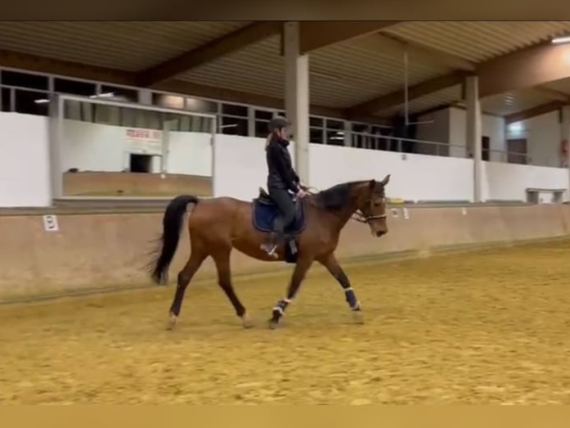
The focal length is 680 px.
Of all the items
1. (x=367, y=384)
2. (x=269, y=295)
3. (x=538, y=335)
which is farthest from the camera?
(x=269, y=295)

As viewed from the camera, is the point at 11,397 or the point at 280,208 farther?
the point at 280,208

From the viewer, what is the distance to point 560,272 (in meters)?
11.1

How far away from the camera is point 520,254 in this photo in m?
14.7

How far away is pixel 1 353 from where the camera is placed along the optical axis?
212 inches

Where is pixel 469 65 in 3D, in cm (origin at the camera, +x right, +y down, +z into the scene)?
(536, -433, 1992)

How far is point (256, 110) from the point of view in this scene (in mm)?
18133

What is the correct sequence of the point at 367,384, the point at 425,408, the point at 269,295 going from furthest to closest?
the point at 269,295
the point at 367,384
the point at 425,408

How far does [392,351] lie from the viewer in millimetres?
5220

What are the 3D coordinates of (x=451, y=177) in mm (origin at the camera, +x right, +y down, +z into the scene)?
(4762, -1027, 19534)

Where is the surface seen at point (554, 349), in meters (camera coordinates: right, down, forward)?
(2.07, 1.04, 5.25)

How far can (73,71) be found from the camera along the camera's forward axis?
15.2m

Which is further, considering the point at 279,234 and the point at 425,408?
the point at 279,234

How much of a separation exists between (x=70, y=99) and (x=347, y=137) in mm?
11988

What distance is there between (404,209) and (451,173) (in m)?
5.82

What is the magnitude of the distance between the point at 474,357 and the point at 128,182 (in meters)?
7.69

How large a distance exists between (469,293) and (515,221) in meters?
10.6

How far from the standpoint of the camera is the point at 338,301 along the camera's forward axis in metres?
8.09

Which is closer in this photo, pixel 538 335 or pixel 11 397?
pixel 11 397

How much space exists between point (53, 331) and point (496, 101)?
2244 centimetres

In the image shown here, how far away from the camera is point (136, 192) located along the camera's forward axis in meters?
11.5

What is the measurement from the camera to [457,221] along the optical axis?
52.5ft

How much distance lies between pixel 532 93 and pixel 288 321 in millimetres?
21123
